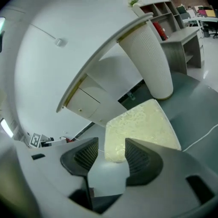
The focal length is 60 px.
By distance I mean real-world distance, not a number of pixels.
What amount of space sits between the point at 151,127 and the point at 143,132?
0.041 metres

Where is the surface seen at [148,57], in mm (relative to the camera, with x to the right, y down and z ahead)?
(287, -375, 341)

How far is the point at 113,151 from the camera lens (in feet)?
0.945

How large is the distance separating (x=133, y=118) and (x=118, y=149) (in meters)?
0.164

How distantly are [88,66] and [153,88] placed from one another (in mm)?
640

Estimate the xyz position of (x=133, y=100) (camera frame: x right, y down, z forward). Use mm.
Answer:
(394, -131, 971)

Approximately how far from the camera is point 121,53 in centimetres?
68.4

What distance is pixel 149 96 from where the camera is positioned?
2.573 ft

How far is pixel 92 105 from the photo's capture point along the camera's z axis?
0.547 metres

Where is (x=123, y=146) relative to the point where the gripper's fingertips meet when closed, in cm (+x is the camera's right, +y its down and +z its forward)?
(6.9, 12.2, 15.9)

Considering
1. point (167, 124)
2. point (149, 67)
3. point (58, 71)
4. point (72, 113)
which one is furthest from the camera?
point (72, 113)

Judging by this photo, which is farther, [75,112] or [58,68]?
[58,68]

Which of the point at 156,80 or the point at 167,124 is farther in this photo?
the point at 156,80

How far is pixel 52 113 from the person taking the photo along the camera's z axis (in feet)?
3.723

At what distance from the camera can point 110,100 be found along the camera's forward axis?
0.683 metres

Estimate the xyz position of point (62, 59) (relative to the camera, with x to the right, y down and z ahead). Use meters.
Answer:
(-0.635, -0.665, 0.625)

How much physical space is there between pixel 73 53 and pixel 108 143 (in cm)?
105.8

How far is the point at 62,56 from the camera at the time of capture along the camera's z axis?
597 mm

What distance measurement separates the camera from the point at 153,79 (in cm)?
48.0

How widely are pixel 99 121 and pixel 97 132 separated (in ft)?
2.293

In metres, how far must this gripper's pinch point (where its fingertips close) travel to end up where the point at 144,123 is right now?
0.213

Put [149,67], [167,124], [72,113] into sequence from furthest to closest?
[72,113], [149,67], [167,124]

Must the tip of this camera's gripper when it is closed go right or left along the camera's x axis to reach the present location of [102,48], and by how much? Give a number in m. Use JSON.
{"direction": "left", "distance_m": 0.034}

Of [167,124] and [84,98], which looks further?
[84,98]

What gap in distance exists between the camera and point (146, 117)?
0.260 metres

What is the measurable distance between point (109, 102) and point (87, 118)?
27.5 cm

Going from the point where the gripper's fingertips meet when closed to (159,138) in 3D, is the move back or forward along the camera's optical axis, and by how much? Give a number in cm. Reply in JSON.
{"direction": "forward", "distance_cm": 7.3}
